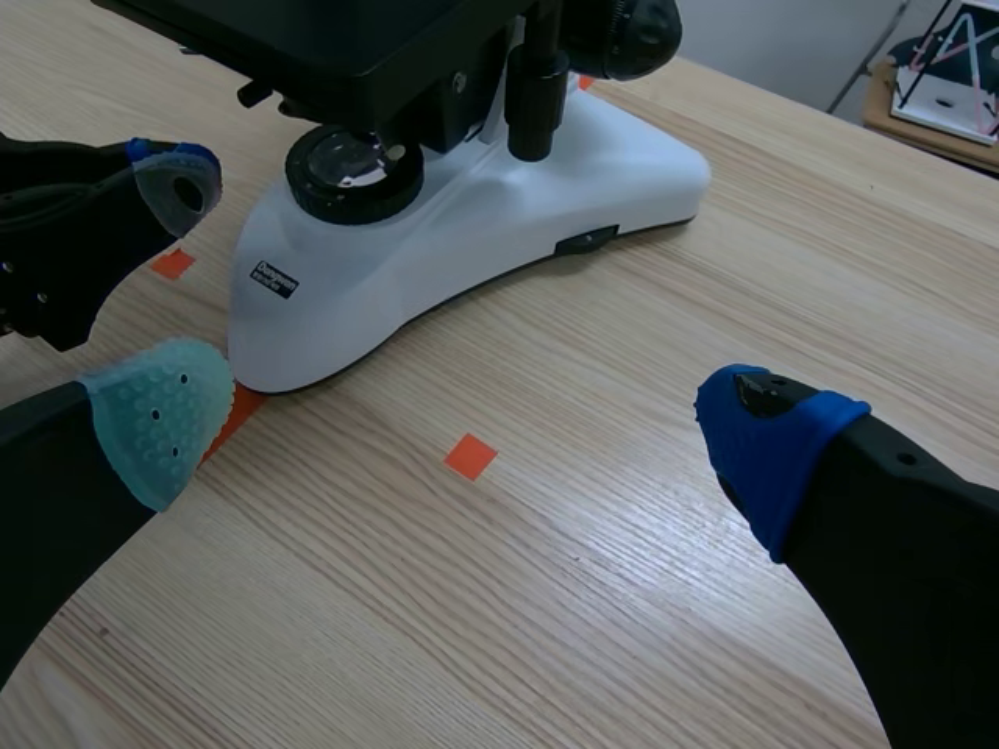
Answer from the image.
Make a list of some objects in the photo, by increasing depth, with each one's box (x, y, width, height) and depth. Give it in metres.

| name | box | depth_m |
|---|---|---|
| orange tape square | [445, 434, 53, 47] | 0.303 |
| orange tape square | [201, 384, 64, 78] | 0.312 |
| orange tape square | [151, 248, 44, 33] | 0.356 |

